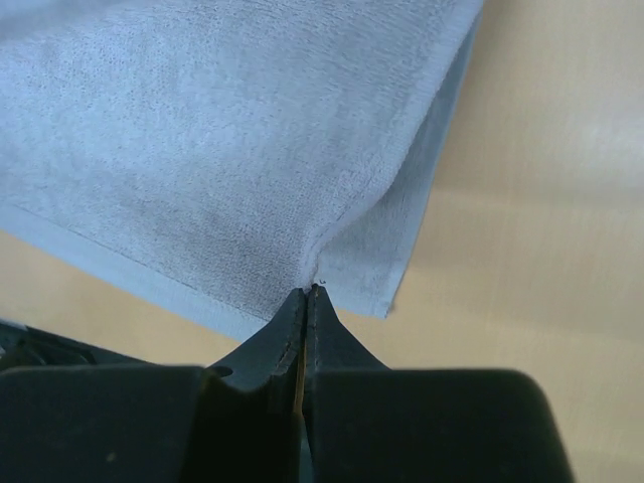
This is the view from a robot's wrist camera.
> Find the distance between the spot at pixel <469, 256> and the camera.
19.9 centimeters
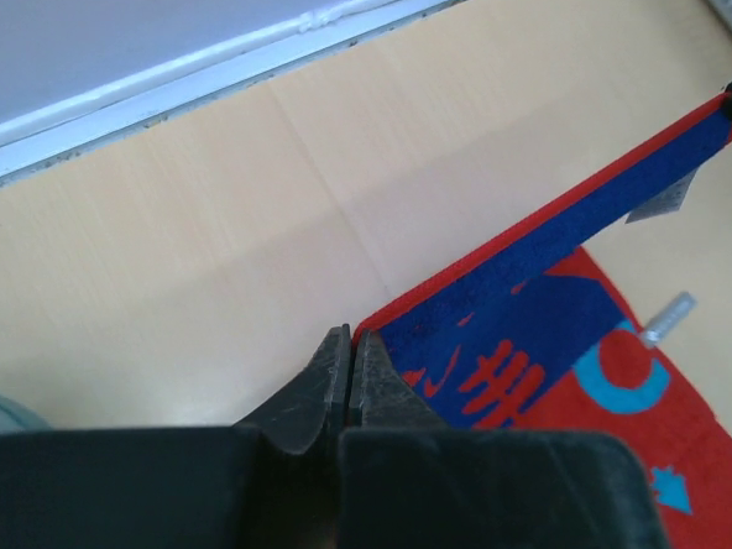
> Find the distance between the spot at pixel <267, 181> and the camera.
36.3 centimeters
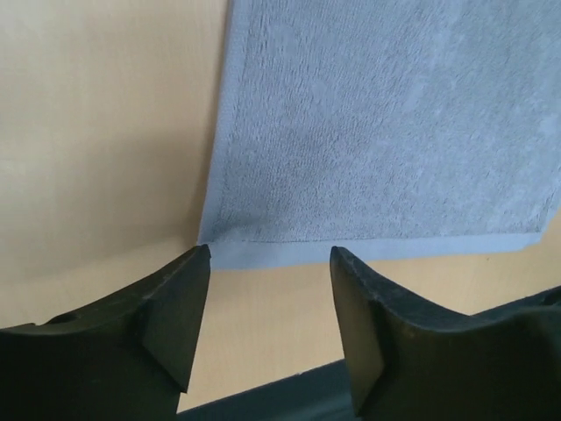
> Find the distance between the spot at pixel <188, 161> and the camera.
15.6 centimeters
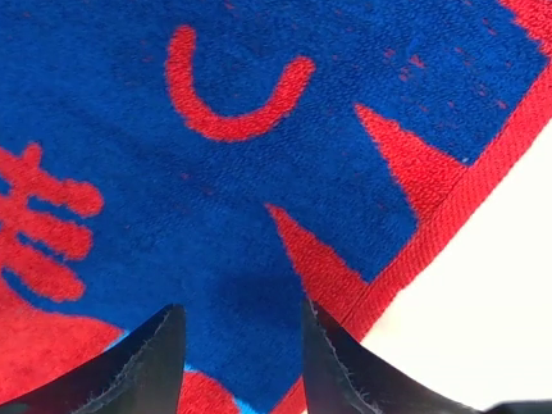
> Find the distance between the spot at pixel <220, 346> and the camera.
16.8 centimeters
